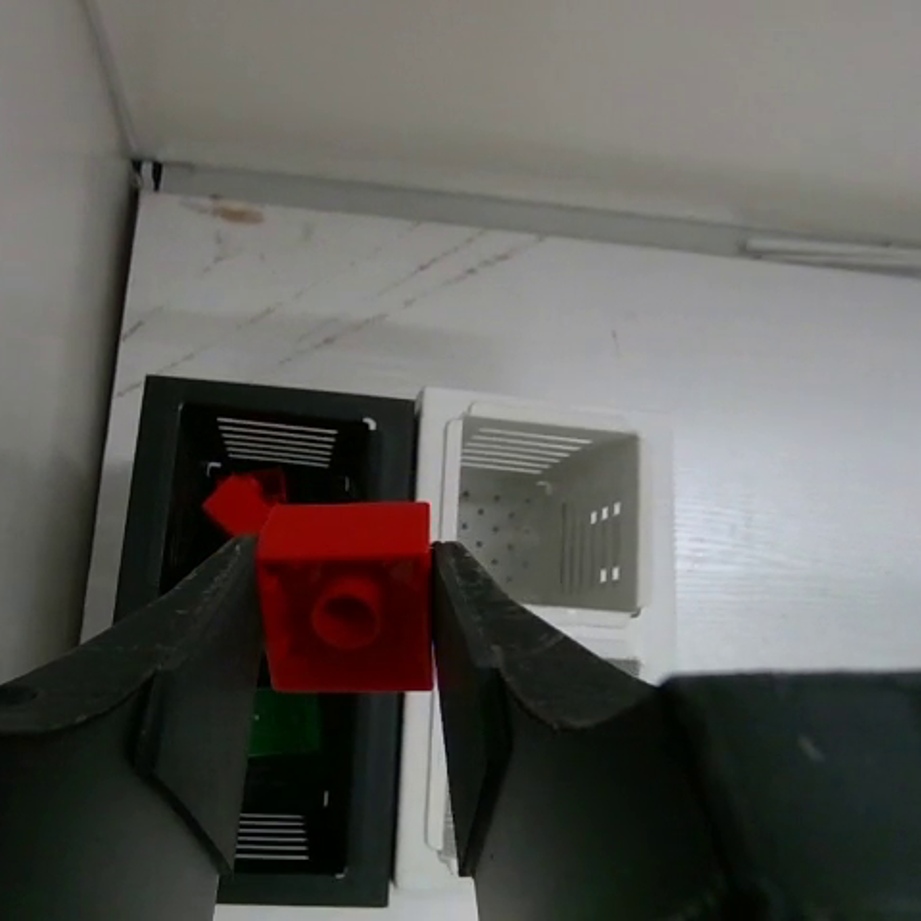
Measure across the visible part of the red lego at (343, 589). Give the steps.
True span ~ 3.5 cm
Opposite edges: (342, 505), (345, 691)
Span in pixels = sqrt((345 - 342)**2 + (691 - 505)**2) = 186 px
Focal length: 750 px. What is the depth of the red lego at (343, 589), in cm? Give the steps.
Distance = focal length * true span / span in pixels = 750 * 3.5 / 186 = 14.1 cm
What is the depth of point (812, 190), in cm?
46.5
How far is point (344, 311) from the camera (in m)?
0.445
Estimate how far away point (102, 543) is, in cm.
40.0
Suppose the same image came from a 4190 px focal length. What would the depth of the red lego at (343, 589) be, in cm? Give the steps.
Distance = focal length * true span / span in pixels = 4190 * 3.5 / 186 = 78.8 cm
